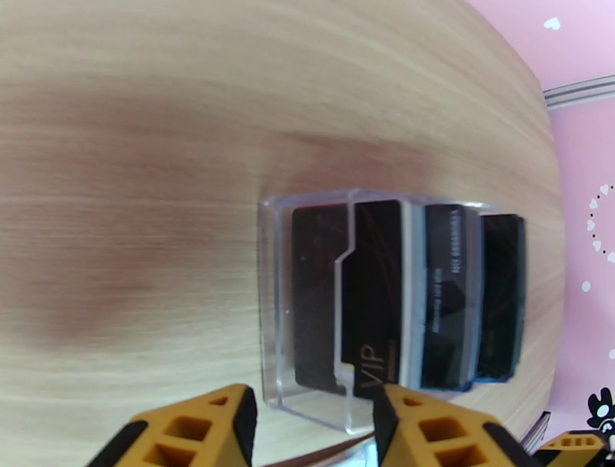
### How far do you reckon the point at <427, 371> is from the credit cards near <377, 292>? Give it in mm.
approx 48 millimeters

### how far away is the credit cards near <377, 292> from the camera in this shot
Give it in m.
Roughly 0.126 meters.

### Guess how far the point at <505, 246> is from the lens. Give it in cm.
14.2 centimeters, roughly.

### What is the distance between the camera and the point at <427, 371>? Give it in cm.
That's 13.2 centimeters.

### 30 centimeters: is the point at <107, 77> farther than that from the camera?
No.

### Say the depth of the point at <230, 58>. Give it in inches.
About 5.7 inches from the camera.

